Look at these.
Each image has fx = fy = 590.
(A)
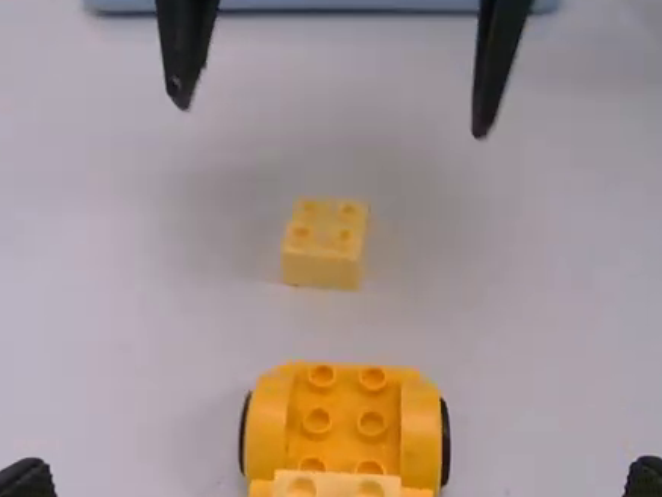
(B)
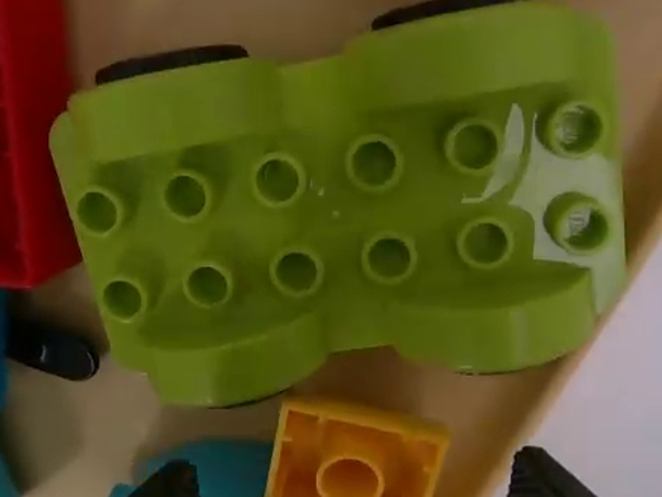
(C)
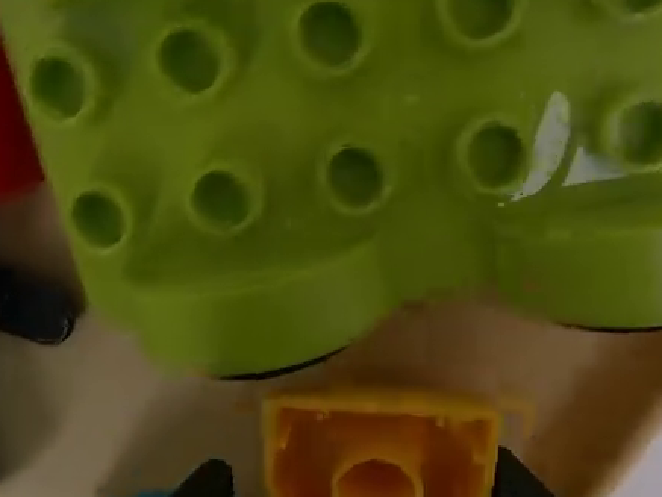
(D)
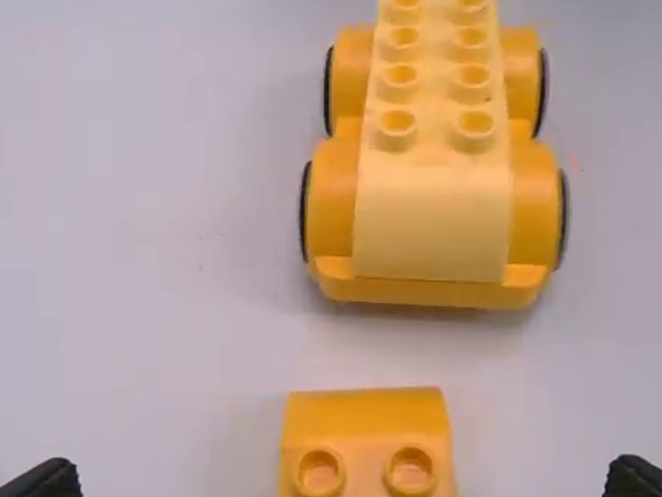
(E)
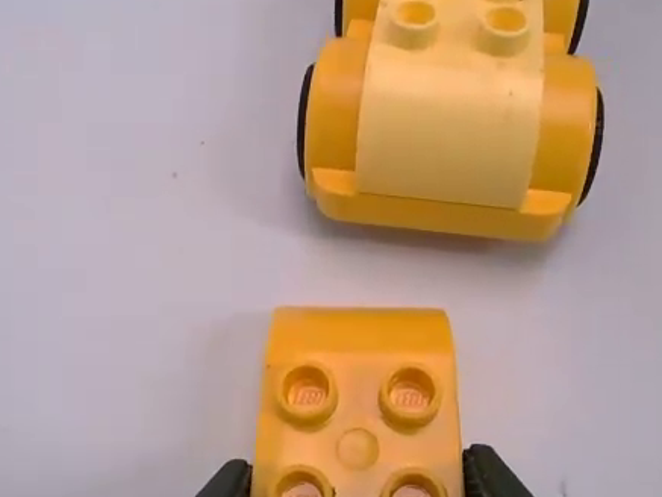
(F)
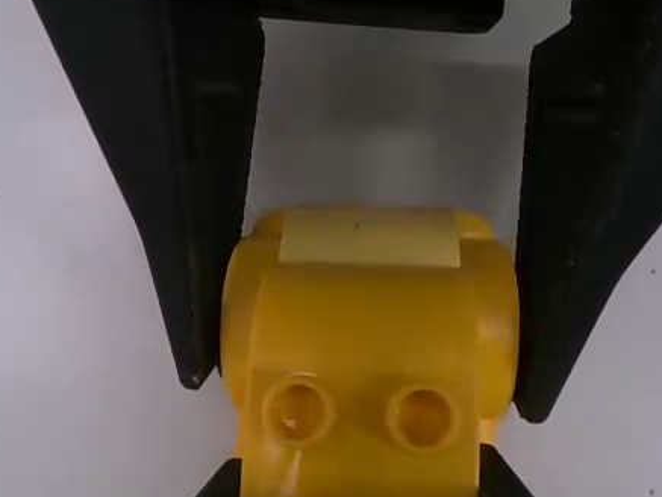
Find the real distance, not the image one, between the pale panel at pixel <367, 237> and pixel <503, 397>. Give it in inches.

1.4 inches.

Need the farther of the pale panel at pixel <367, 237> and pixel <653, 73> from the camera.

The pale panel at pixel <367, 237>.

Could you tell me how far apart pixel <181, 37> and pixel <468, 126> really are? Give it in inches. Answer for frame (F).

3.4 inches.

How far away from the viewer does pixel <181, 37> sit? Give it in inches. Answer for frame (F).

3.2 inches.

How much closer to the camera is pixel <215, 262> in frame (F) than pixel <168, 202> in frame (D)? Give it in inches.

3.0 inches.

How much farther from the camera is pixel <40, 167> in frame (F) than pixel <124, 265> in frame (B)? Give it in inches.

1.9 inches.

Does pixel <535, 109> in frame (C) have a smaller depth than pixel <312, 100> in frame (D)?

Yes.

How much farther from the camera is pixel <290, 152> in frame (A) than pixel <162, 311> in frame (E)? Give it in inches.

7.6 inches.

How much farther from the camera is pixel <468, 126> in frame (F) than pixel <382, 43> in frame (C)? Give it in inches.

3.2 inches.

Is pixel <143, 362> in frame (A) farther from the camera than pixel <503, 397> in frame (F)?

Yes.

